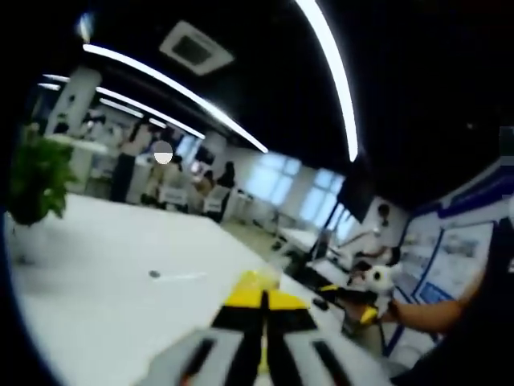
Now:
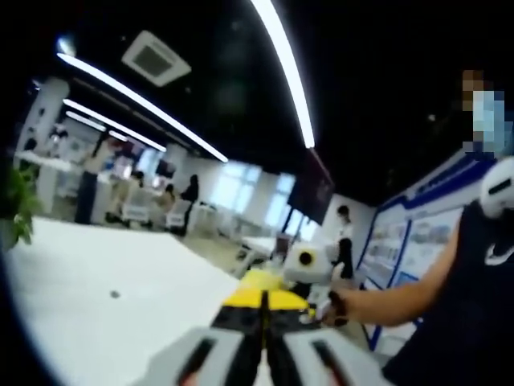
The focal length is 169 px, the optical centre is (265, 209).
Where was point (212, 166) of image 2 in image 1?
[252, 156]
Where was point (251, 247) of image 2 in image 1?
[287, 239]
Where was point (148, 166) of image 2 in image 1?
[187, 152]
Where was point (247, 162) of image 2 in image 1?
[287, 155]
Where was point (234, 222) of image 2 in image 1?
[271, 212]
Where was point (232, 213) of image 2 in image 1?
[269, 203]
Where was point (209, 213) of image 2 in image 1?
[246, 202]
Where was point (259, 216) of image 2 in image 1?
[295, 209]
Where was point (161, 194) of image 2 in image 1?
[200, 179]
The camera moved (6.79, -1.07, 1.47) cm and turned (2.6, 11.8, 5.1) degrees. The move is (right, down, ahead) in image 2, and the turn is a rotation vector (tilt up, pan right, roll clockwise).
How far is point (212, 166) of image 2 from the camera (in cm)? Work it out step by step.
Match in image 1: (252, 156)
Lens distortion: small
With the camera's turn undone = (252, 156) rotated by (-2.6, -11.8, -5.1) degrees = (212, 165)
Disparity in y = 165 − 166 = -1 px, too small to triangulate
Estimated depth ≈ 536.5 cm
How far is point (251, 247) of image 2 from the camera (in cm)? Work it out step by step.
Match in image 1: (287, 239)
Lens distortion: small
With the camera's turn undone = (287, 239) rotated by (-2.6, -11.8, -5.1) degrees = (255, 246)
Disparity in x = 255 − 251 = 4 px, too small to triangulate
Estimated depth ≈ 230.6 cm
